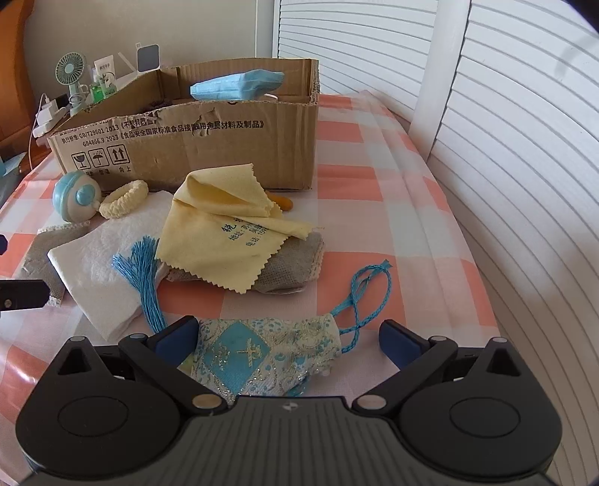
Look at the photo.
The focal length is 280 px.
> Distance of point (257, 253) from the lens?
0.156 m
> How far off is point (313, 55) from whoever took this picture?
0.581 m
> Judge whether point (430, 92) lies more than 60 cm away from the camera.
no
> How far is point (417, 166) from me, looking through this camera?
0.263 m
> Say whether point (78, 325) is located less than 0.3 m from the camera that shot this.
yes
